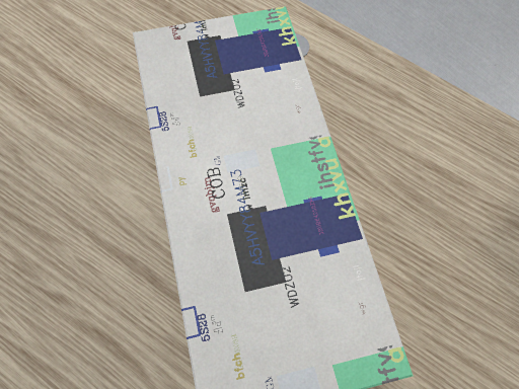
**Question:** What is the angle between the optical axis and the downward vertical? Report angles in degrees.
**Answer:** 23

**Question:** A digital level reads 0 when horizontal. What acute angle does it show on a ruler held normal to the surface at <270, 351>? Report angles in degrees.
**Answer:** 90

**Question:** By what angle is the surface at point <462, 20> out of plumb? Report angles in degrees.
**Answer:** 90

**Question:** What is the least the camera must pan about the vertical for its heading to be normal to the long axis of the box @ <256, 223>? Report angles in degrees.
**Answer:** 76

